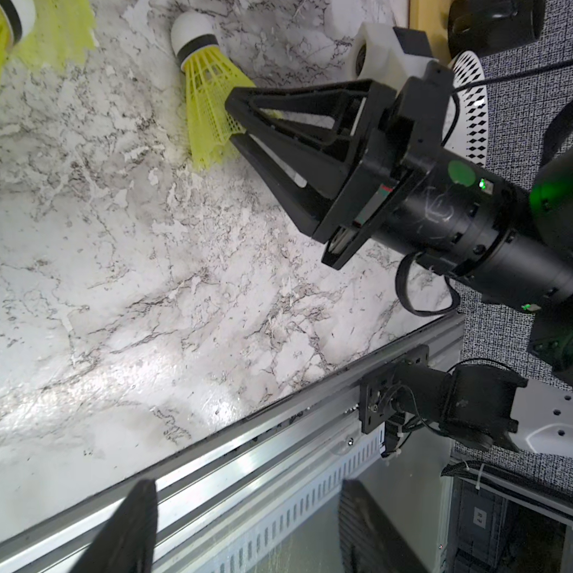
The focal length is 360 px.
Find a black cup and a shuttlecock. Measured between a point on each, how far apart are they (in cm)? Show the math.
Black cup: pixel (493, 17), depth ≈ 46.7 cm
Shuttlecock: pixel (215, 76), depth ≈ 21.4 cm
Gap in the image plane ≈ 40.0 cm
Depth gap = 46.7 − 21.4 = 25.3 cm
Total distance = √(gap in the image plane² + depth gap²) = √(40.0² + 25.3²) = 47.3 cm
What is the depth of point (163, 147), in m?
0.227
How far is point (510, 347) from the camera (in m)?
0.675
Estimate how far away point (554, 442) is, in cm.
35.1
